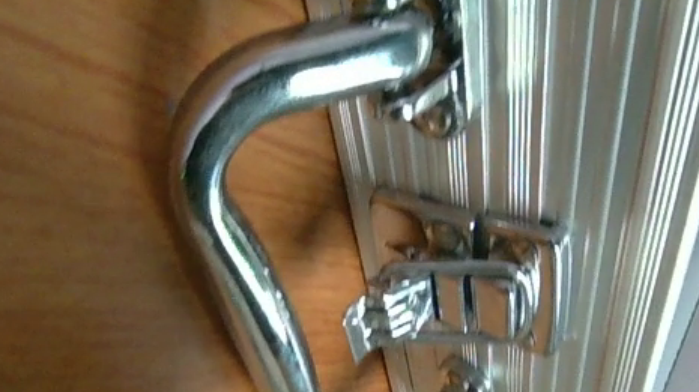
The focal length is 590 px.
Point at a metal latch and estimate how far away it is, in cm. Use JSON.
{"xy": [465, 277], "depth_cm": 10.1}
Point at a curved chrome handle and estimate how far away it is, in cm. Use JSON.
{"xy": [307, 66], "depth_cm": 7.0}
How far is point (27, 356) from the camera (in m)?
0.073
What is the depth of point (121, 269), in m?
0.081
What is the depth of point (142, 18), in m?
0.073
